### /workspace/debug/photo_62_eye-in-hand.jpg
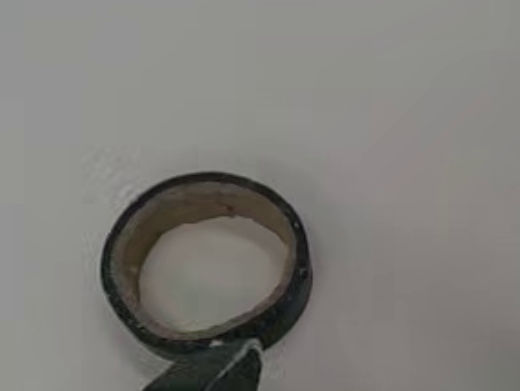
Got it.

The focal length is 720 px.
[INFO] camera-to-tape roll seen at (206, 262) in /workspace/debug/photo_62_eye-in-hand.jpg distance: 16 centimetres
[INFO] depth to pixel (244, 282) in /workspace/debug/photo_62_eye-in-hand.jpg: 16 centimetres
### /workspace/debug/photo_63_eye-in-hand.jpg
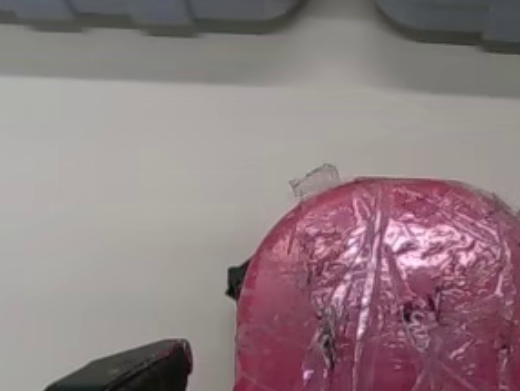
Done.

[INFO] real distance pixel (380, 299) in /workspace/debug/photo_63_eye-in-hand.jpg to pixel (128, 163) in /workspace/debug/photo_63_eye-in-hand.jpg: 6 centimetres
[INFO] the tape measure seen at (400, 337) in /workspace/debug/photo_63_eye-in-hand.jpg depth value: 12 centimetres
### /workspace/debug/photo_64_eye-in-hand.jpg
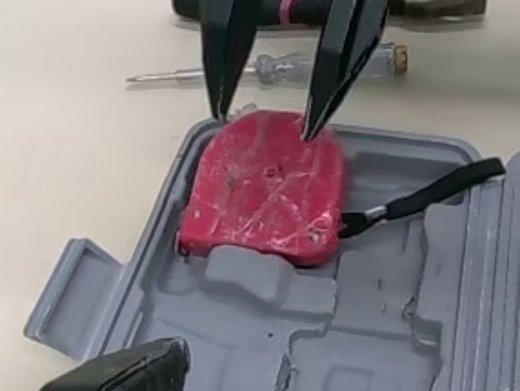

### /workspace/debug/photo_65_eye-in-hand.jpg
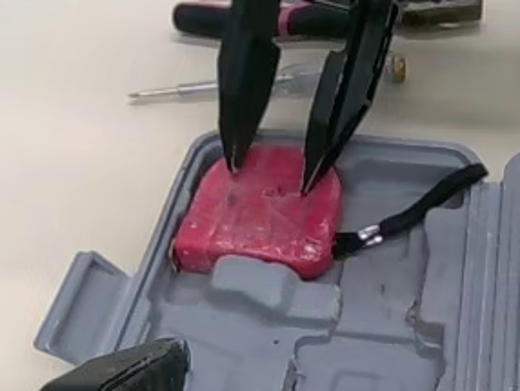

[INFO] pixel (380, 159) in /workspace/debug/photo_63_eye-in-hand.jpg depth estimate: 15 centimetres
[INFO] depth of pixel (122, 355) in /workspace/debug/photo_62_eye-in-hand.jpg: 15 centimetres
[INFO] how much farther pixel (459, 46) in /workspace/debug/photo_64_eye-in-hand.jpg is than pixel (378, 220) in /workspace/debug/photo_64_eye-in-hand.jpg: 8 centimetres
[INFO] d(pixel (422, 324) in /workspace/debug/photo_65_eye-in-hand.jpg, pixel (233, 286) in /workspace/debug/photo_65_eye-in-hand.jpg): 7 centimetres
